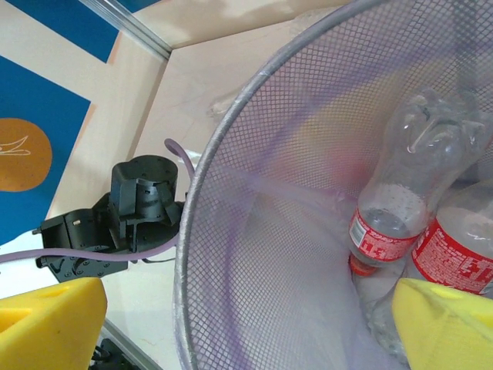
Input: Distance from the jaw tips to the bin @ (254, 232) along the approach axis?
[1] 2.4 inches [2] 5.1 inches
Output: [2] 5.1 inches
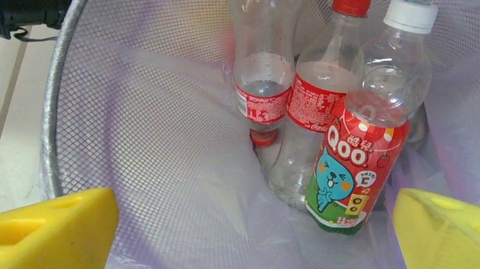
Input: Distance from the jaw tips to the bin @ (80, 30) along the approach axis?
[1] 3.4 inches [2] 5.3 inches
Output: [2] 5.3 inches
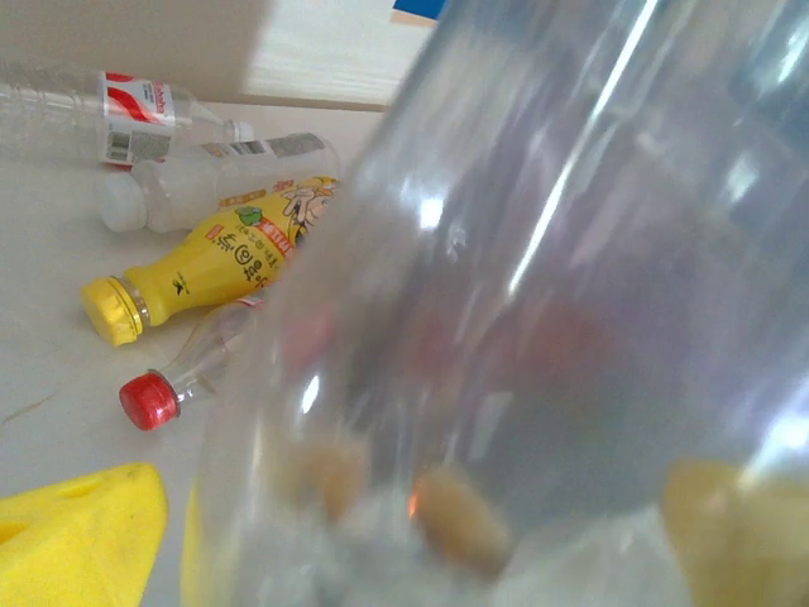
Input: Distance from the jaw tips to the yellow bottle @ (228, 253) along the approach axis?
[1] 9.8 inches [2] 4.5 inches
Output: [1] 9.8 inches
